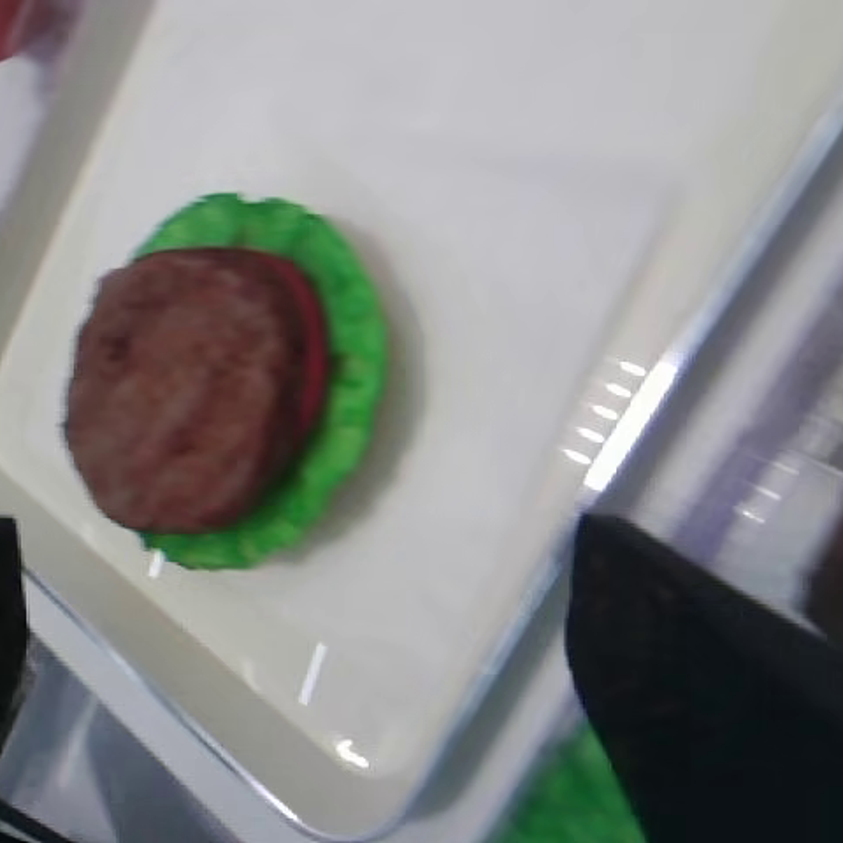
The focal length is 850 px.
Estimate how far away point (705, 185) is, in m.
0.227
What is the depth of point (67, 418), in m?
0.284
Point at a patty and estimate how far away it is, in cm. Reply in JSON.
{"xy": [185, 396], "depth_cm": 25.7}
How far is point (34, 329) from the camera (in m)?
0.355
